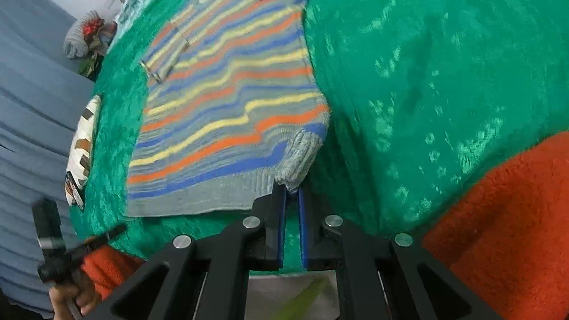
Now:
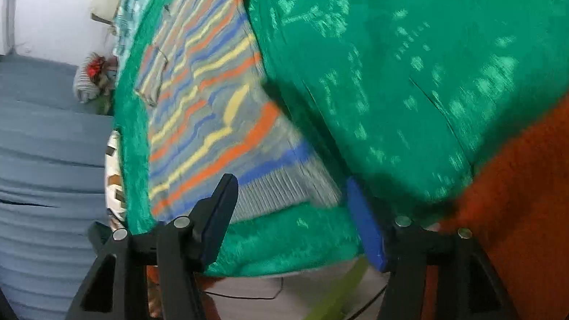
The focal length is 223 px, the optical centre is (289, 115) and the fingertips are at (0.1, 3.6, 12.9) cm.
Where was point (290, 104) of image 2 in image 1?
[335, 117]
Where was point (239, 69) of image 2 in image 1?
[288, 74]
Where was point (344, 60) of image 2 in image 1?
[387, 95]
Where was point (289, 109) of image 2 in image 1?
[332, 121]
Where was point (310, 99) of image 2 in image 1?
[354, 118]
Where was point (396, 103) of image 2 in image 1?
[419, 134]
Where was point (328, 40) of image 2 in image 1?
[378, 76]
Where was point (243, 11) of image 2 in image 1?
[301, 26]
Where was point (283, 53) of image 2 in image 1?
[336, 75]
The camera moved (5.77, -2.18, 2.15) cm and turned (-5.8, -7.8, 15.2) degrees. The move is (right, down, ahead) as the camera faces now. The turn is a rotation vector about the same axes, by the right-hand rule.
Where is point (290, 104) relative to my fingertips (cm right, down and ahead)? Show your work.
In image 1: (335, 117)
Lens distortion: small
Corrected for the turn = (335, 117) rotated by (5.8, 7.8, -15.2) degrees = (364, 77)
Parallax in x = 364 - 290 = 74 px
Pixels from centre = 364 - 289 = 75 px
Depth = (focal length * move right - pixels from centre * move ahead) / parallax = (223 * 5.77 - 75 * 2.15) / 74 = (1286.71 - 161.25) / 74 = 1125.46 / 74 = 15.2 cm
Right of the camera = (x - centre x) * depth / focal length = (290 - 289) * 15.2 / 223 = 0.1 cm
Down from the camera = (y - centre y) * depth / focal length = (104 - 115) * 15.2 / 223 = -0.7 cm
From the fingertips = (right, down, depth) - fingertips = (0.1, -0.7, 15.2) - (0.1, 3.6, 12.9) = (0.0, -4.3, 2.3) cm
Between the fingers? no
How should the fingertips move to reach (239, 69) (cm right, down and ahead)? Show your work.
In image 1: (288, 74)
Lens distortion: small
Corrected for the turn = (288, 74) rotated by (5.8, 7.8, -15.2) degrees = (304, 48)
Parallax in x = 304 - 239 = 65 px
Pixels from centre = 304 - 289 = 15 px
Depth = (focal length * move right - pixels from centre * move ahead) / parallax = (223 * 5.77 - 15 * 2.15) / 65 = (1286.71 - 32.25) / 65 = 1254.46 / 65 = 19.3 cm
Right of the camera: about -4.5 cm
Down from the camera: about -4.2 cm
From the fingertips = (right, down, depth) - fingertips = (-4.5, -4.2, 19.3) - (0.1, 3.6, 12.9) = (-4.6, -7.8, 6.4) cm
Between the fingers? no
